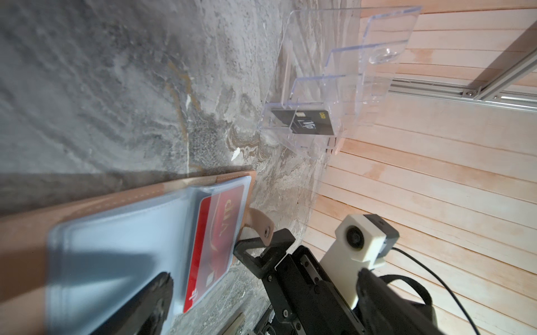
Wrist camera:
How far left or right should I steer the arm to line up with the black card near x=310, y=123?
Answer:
0.050 metres right
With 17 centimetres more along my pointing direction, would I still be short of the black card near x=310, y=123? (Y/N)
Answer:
N
